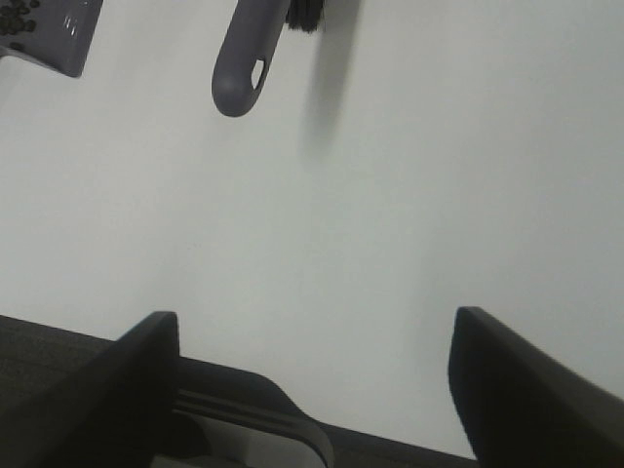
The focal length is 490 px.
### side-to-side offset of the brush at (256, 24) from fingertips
Relative to the jaws, the side-to-side position of the brush at (256, 24) is 29 mm to the left.

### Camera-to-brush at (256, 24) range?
The distance from the camera to the brush at (256, 24) is 299 mm.

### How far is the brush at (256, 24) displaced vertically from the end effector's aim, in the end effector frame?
To line the gripper up with the brush at (256, 24) in its own frame, it must move 75 mm up.

